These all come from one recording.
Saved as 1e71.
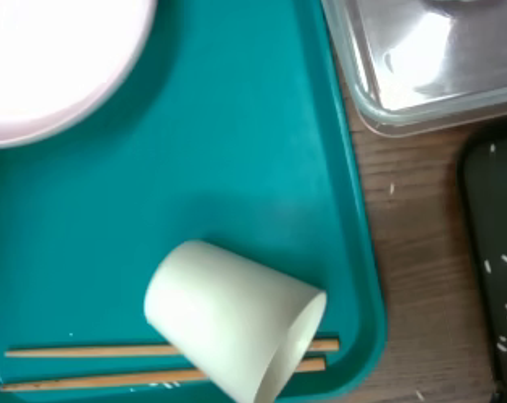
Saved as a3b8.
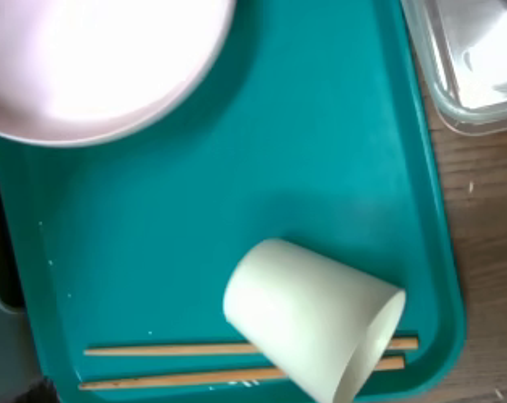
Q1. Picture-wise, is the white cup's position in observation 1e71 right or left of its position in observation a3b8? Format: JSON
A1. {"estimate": "left"}

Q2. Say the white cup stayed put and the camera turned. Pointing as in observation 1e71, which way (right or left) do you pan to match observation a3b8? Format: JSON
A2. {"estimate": "left"}

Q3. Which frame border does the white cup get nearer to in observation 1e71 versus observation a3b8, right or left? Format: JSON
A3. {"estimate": "left"}

